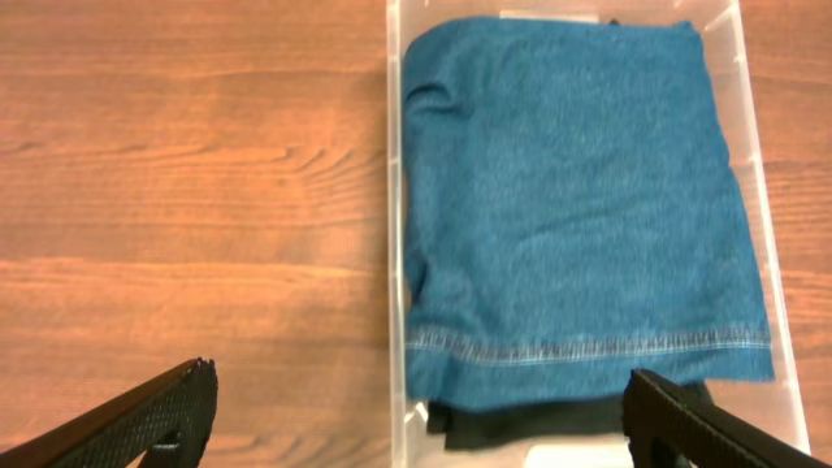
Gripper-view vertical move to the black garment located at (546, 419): down
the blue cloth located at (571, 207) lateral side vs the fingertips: right
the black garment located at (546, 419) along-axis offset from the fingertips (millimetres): 155
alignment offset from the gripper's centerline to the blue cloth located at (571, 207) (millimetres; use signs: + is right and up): +115, -48
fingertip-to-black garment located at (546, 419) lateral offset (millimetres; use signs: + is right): +98
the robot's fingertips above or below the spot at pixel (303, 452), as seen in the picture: above
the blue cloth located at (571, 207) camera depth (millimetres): 316
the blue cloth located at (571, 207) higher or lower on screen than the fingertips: higher
